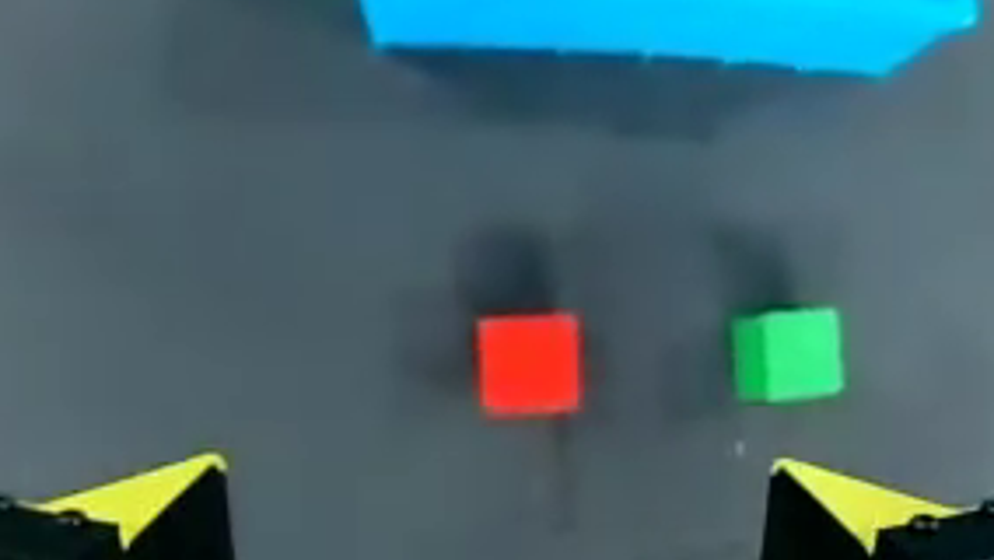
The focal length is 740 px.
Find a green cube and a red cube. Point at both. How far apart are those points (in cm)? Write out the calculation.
Green cube: pixel (785, 358), depth ≈ 23.6 cm
Red cube: pixel (530, 362), depth ≈ 23.0 cm
Difference in the image plane ≈ 8.8 cm
Depth difference = 23.6 - 23.0 = 0.6 cm
Total distance = sqrt(difference in the image plane^2 + depth difference^2) = sqrt(8.8^2 + 0.6^2) = 8.8 cm
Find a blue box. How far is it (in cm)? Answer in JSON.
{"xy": [607, 5], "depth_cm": 24.3}
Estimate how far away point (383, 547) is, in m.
0.241
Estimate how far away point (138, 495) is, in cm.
9.6
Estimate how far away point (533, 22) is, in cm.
25.9
